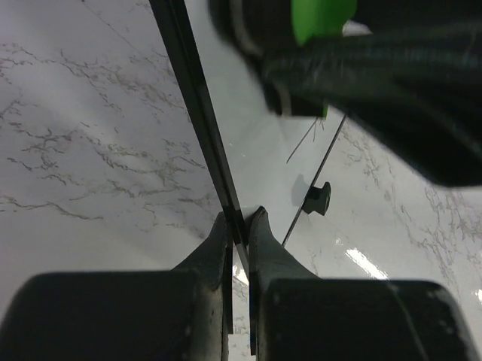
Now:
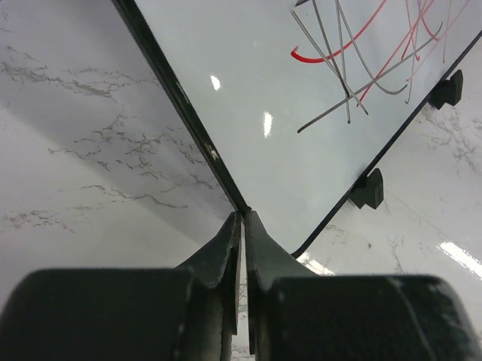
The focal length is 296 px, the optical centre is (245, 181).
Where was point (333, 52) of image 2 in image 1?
hidden
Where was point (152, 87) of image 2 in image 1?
[63, 70]
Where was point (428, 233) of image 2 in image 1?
[341, 243]
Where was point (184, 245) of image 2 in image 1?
[96, 263]
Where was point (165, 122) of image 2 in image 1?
[78, 115]
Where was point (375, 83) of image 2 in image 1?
hidden
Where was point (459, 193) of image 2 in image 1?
[366, 206]
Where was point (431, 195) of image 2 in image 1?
[345, 208]
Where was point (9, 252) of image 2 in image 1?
out of view
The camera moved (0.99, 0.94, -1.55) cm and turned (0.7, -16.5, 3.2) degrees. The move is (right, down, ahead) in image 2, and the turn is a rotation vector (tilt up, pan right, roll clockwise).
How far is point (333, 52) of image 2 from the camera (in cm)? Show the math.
Same point in image 1: hidden, so can't triangulate
Depth by eye ≈ 17.3 cm
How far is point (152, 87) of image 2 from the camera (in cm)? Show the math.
Same point in image 1: (63, 70)
Lens distortion: small
Corrected for the turn = (63, 70) rotated by (-0.7, 16.5, -3.2) degrees = (161, 94)
Shift in x = 161 − 152 = 9 px, too small to triangulate
Depth by eye ≈ 22.4 cm
